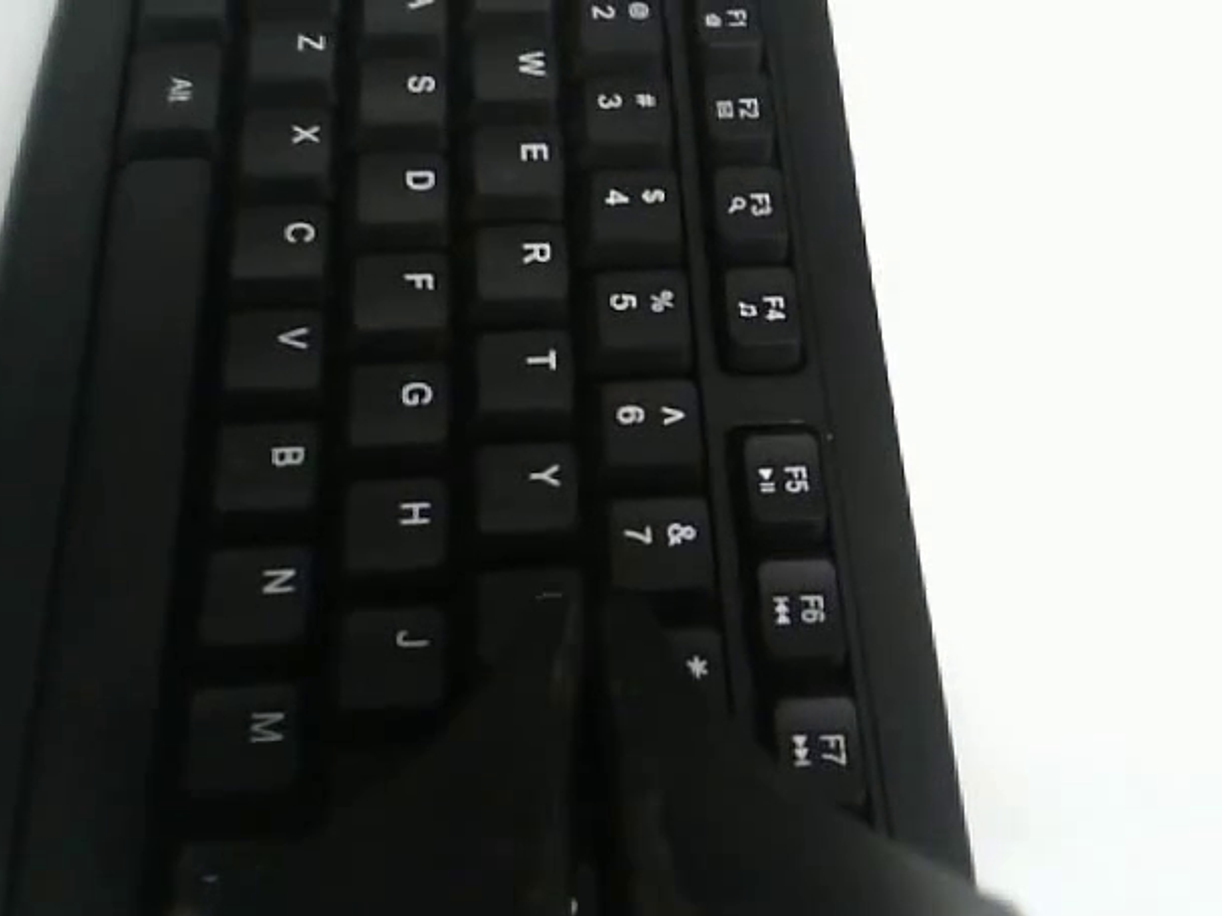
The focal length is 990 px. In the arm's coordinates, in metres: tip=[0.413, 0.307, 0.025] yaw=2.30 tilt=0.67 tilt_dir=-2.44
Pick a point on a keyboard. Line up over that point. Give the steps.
Keyboard: pixel (413, 321)
Going straight down, the gripper lands at: (582, 725)
Gap right in the picture ~ -0.027 m
Gap up in the picture ~ 0.061 m
Picture right, in the arm's axes = (cos(yaw), sin(yaw)) = (cos(2.30), sin(2.30)) = (-0.666, 0.746)
Picture up, in the arm's axes = (-sin(yaw), cos(yaw)) = (-0.746, -0.666)
Move = gap right * picture right + gap up * picture up = -0.027 * (-0.666, 0.746) + 0.061 * (-0.746, -0.666) = (-0.028, -0.061) m
New position = tip + move = (0.413, 0.307) + (-0.028, -0.061) = (0.385, 0.246) m
Length of the move = sqrt((-0.028)**2 + (-0.061)**2) = 0.067 m
Already lined up (within 0.02 m)? 0.067 >= 0.02, so no
